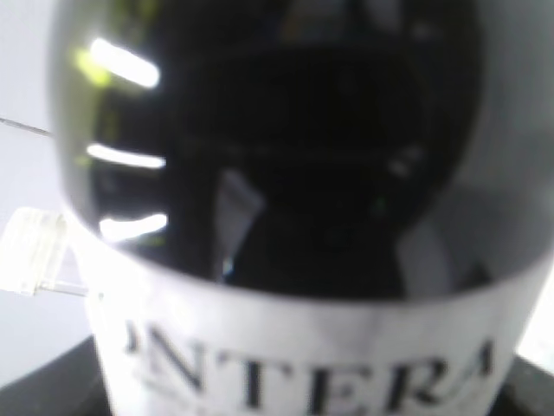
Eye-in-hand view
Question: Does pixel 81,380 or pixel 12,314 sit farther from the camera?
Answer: pixel 12,314

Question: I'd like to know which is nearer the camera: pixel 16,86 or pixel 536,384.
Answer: pixel 536,384

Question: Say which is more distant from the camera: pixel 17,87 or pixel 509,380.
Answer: pixel 17,87

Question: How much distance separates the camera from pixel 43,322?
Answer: 420 mm

